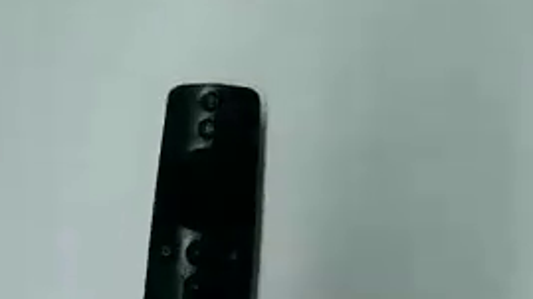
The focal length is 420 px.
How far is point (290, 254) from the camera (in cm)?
15.6
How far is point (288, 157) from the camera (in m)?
0.169
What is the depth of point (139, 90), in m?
0.182
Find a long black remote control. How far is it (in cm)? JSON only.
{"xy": [203, 244], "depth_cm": 14.5}
